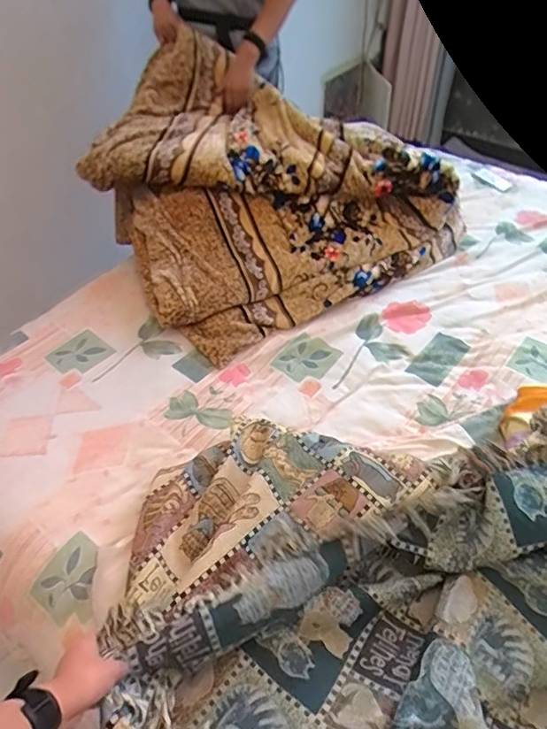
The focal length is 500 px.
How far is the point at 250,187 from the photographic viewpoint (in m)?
1.261

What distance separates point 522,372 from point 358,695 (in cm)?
70.8

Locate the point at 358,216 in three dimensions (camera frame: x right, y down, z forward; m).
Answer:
(0.220, -0.385, 1.307)

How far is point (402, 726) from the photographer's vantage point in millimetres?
610

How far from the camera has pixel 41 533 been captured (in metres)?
0.849

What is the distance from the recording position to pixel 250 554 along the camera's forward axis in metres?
0.722

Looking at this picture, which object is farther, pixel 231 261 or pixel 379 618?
pixel 231 261

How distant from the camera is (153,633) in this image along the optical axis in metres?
0.608

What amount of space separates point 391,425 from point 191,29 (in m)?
1.128

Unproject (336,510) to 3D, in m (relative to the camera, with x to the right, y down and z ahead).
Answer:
(0.095, 0.218, 0.755)

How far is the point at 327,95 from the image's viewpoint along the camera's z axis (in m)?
2.569

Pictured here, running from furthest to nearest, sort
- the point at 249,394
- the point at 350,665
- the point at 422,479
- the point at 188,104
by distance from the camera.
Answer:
the point at 188,104 > the point at 249,394 > the point at 422,479 > the point at 350,665

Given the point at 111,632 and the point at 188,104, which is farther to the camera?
the point at 188,104

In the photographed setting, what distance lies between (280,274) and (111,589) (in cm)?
73.2

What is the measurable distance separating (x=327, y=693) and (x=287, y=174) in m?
1.083

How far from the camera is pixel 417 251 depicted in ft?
4.159

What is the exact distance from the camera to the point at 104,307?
48.43 inches

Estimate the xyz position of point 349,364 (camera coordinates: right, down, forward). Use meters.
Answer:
(0.163, 0.001, 1.084)

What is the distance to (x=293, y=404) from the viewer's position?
102.7 centimetres

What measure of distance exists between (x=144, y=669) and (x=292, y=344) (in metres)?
0.690

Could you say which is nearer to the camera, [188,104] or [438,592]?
[438,592]

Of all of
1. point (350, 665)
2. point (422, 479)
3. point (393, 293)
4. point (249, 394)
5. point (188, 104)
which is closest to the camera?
point (350, 665)

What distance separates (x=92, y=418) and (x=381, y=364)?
24.04 inches
